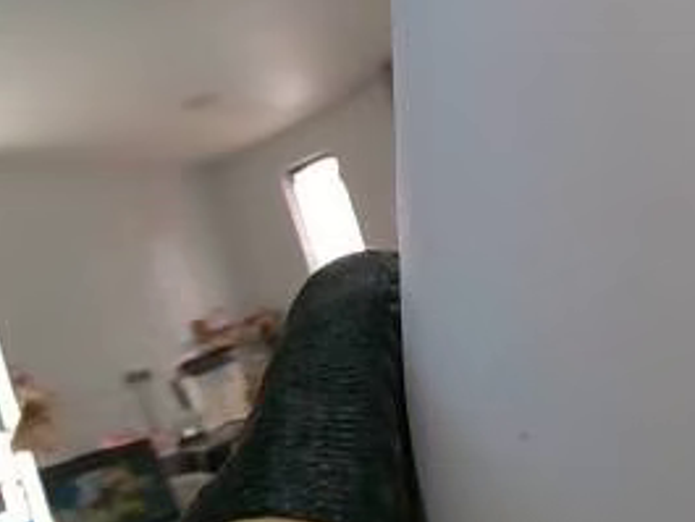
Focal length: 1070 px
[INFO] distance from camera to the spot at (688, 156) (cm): 7.2
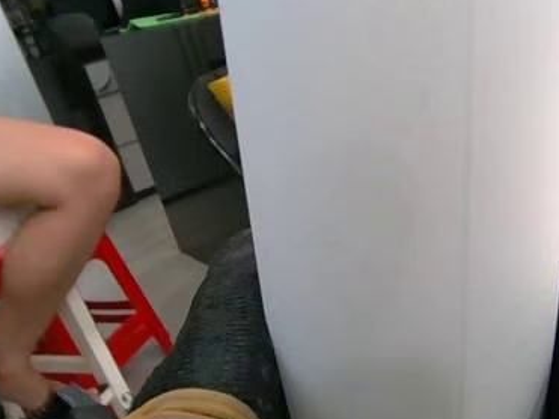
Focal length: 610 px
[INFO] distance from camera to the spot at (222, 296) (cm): 7.6
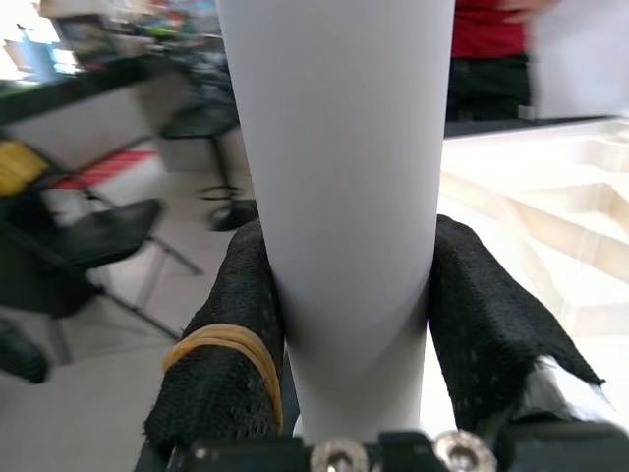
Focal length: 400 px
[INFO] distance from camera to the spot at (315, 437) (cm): 10.1
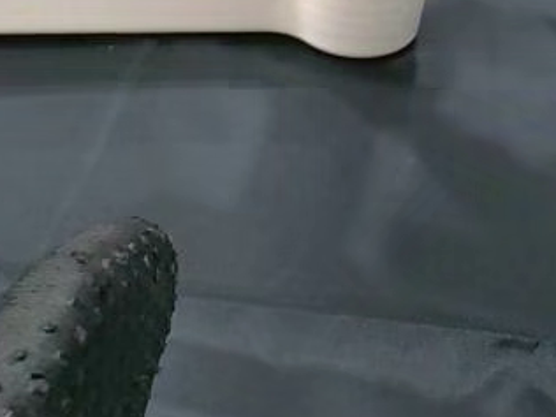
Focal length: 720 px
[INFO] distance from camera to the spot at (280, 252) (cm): 22.9
